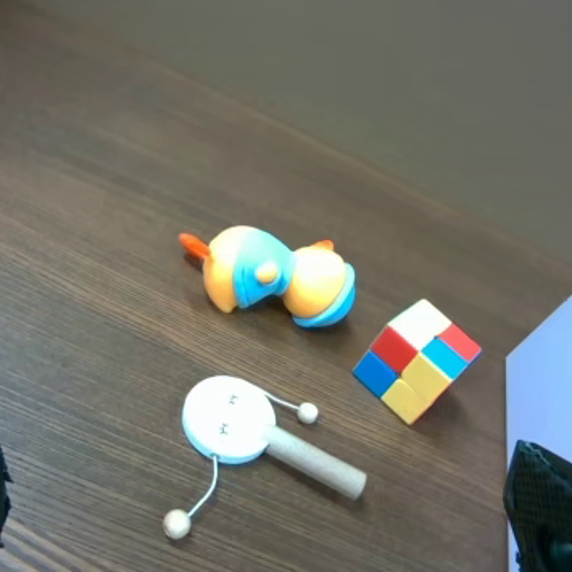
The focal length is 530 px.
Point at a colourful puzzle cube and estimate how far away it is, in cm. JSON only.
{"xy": [421, 353], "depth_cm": 31.1}
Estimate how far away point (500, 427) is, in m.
0.365
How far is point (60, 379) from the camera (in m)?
0.270
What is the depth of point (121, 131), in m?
0.468
